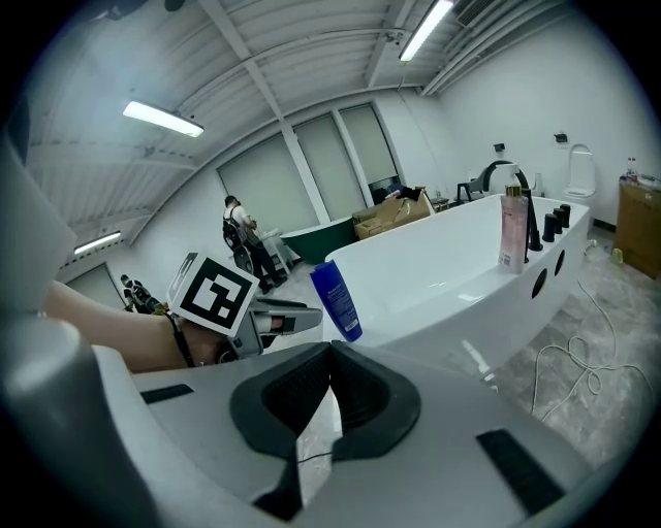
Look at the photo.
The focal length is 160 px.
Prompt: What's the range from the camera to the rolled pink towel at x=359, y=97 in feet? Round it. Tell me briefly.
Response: I don't see a rolled pink towel.

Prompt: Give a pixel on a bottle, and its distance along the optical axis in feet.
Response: x=337, y=299, 1 ft

